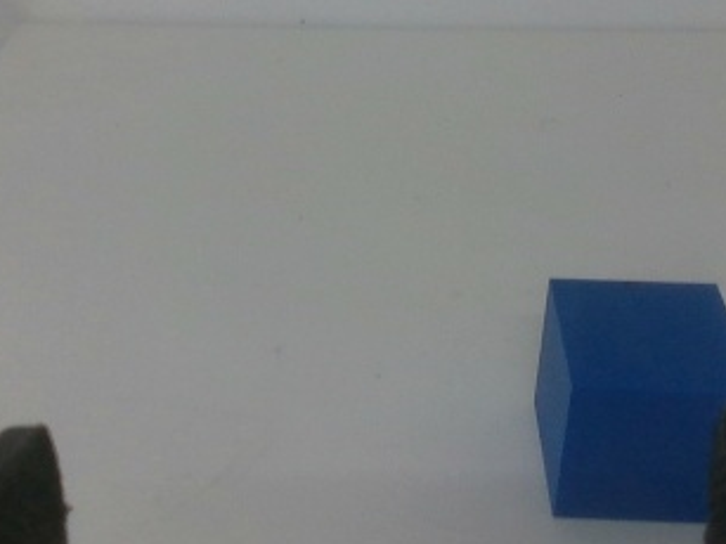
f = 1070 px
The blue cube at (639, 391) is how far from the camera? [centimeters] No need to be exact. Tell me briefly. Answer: From the lens, the blue cube at (639, 391) is about 28 centimeters away.
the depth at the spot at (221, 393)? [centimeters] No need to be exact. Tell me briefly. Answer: Seen from the camera, the spot at (221, 393) lies at a depth of 36 centimeters.
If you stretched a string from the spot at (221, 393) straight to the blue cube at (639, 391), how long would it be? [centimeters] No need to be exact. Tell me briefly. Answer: The spot at (221, 393) and the blue cube at (639, 391) are 14 centimeters apart.
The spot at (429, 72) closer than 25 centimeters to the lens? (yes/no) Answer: No
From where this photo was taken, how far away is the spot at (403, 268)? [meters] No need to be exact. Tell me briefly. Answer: From where the picture was taken, the spot at (403, 268) is about 0.42 meters away.
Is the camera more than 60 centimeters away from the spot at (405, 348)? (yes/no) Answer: No
